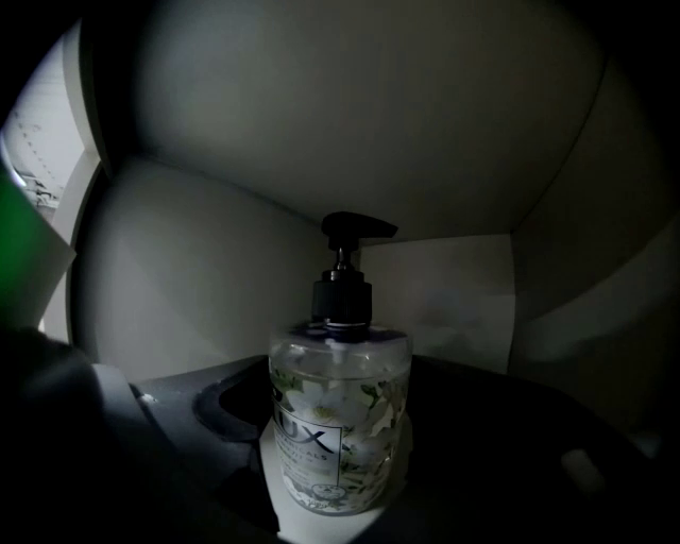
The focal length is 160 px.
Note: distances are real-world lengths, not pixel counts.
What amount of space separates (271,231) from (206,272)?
3.23 inches

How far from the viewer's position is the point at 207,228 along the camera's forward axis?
117mm

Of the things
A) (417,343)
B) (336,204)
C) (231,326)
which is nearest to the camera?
(231,326)

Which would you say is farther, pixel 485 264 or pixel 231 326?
pixel 485 264

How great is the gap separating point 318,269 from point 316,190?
11.5 centimetres

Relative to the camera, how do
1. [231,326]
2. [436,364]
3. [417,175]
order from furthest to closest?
[231,326] → [417,175] → [436,364]

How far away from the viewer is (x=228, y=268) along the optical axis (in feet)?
0.44

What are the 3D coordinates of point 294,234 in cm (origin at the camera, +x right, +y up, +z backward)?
(-5.9, 5.1, -19.9)

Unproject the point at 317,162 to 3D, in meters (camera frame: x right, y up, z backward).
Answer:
(-0.019, 0.089, -0.111)

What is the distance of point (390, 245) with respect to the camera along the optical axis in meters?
0.29

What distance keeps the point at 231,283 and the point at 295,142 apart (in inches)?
5.24

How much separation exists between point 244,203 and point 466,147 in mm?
197

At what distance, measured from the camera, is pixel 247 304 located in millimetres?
151

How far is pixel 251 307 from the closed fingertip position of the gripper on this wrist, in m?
0.10

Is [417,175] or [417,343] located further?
[417,343]

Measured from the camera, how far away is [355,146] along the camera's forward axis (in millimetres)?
93

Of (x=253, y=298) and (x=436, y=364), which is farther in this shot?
(x=253, y=298)

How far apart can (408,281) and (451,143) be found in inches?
8.83

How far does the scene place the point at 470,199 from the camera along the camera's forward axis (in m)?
0.13

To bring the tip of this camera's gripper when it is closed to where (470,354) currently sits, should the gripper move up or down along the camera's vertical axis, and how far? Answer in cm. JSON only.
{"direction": "down", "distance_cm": 7.4}

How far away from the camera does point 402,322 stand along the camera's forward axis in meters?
0.27

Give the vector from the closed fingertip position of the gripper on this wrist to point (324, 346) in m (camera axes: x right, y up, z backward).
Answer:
(0.001, 0.026, 0.049)

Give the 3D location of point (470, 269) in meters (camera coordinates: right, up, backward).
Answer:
(0.204, 0.008, -0.213)

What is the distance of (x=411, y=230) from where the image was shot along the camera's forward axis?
224 millimetres

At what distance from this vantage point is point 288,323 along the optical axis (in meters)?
0.19

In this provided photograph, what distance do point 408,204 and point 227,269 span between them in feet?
0.64

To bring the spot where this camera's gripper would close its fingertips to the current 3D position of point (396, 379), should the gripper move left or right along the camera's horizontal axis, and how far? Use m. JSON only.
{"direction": "right", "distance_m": 0.031}
